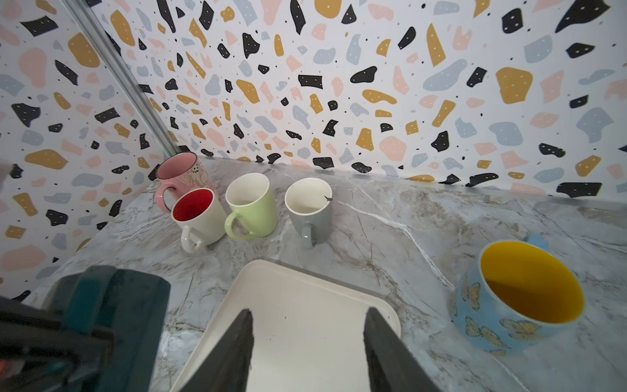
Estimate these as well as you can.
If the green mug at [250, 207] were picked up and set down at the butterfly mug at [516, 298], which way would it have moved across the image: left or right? Right.
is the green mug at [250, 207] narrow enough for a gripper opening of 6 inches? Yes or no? Yes.
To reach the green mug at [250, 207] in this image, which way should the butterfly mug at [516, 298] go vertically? Up.
